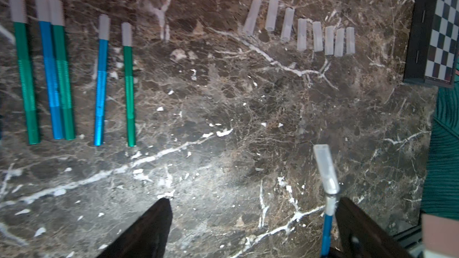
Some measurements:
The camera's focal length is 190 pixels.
[request] Is the translucent protective cap near (322,153) at a distance of less than 20 cm from the tips of the gripper fingers? True or false?
[reply] true
